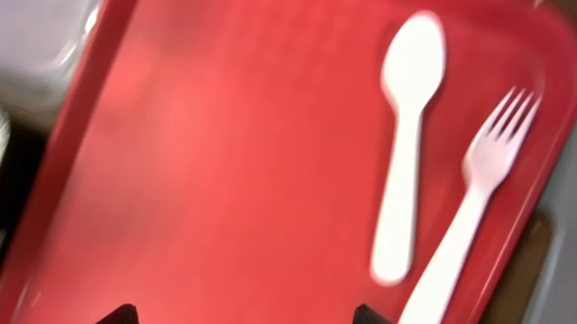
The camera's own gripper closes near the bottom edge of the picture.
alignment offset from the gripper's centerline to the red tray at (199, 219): left by 1.3 in, then down by 1.8 in
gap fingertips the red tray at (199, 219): 6.0 in
